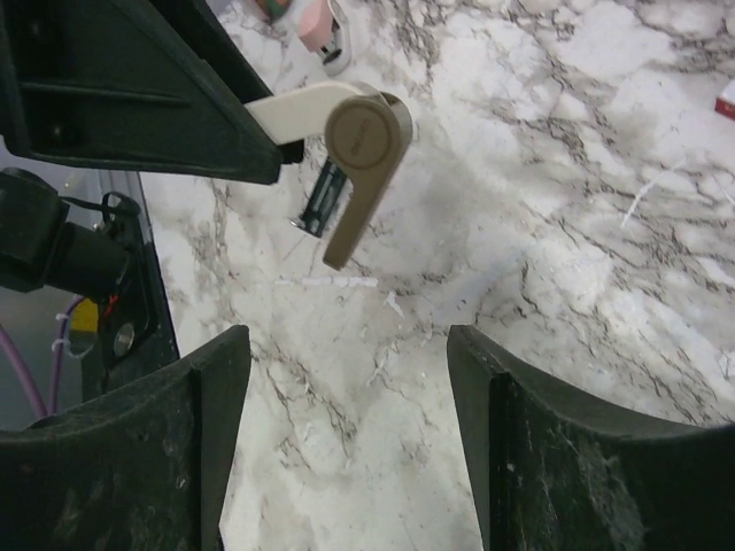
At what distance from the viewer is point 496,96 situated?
10.75 inches

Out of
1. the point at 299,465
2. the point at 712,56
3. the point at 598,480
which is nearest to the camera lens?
the point at 598,480

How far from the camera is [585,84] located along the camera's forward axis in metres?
0.24

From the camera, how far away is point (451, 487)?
21.1cm

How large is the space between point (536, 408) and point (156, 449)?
6.9cm

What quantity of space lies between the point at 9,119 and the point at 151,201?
14.46 inches

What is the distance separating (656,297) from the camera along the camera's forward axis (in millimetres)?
190

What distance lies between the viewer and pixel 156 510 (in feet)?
0.27

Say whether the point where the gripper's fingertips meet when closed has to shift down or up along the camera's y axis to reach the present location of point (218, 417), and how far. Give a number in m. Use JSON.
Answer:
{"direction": "down", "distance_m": 0.017}

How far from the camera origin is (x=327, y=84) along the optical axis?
0.14 meters

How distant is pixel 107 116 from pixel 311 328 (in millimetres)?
176

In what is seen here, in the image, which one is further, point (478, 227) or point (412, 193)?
point (412, 193)

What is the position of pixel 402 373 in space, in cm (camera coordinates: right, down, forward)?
(1.8, 5.2, 24.6)

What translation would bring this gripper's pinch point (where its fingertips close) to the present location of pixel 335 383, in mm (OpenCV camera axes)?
(-13, 45, 119)

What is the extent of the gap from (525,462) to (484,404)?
0.03m

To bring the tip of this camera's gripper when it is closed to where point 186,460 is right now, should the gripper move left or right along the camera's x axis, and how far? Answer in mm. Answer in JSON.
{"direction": "left", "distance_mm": 32}

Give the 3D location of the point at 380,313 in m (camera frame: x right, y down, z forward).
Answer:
(0.006, 0.021, 0.267)

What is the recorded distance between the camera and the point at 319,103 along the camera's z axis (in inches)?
5.76

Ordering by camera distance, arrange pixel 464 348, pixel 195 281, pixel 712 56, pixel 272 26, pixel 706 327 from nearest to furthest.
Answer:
pixel 464 348, pixel 706 327, pixel 712 56, pixel 195 281, pixel 272 26

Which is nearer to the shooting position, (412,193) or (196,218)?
(412,193)

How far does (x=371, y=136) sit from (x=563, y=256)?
124 mm

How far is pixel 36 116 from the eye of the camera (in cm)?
14.2

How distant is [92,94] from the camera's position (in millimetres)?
142

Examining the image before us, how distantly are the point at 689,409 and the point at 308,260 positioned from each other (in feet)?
0.75

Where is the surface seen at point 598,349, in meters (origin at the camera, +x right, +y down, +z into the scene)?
(0.100, 0.031, 0.196)

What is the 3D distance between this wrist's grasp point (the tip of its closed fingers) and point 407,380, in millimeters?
104

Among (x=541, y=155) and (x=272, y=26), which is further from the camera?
(x=272, y=26)
